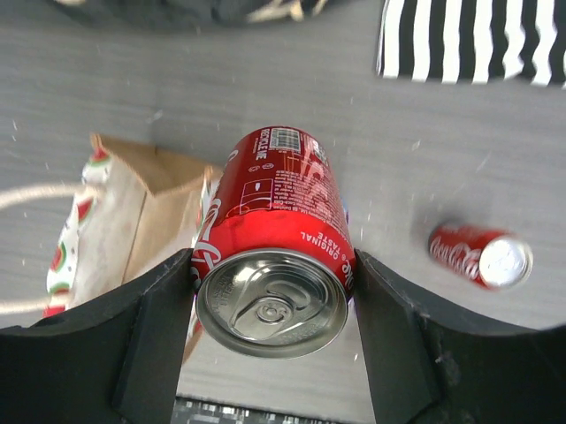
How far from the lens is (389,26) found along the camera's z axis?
427mm

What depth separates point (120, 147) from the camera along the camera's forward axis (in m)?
0.325

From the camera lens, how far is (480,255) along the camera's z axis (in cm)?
35.1

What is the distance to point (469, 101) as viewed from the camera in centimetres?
44.6

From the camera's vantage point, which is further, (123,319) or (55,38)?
(55,38)

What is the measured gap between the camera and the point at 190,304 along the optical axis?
0.441 feet

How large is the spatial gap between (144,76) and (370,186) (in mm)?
327

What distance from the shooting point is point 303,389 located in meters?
0.483

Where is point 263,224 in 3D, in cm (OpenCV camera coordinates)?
(-0.5, 0.3, 11.5)

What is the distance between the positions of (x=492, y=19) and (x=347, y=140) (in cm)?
23.1

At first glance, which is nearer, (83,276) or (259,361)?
(83,276)

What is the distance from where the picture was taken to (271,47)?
442 millimetres

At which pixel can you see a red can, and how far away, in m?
(281, 208), 0.119 m

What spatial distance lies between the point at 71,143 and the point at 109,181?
166 millimetres

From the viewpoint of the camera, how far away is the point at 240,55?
44.3 cm

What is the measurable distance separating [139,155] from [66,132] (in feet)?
0.599

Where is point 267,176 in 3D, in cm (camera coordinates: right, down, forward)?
(-0.4, -1.6, 14.0)

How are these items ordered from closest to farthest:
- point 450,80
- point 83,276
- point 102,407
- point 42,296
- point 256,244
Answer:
point 102,407
point 256,244
point 83,276
point 450,80
point 42,296
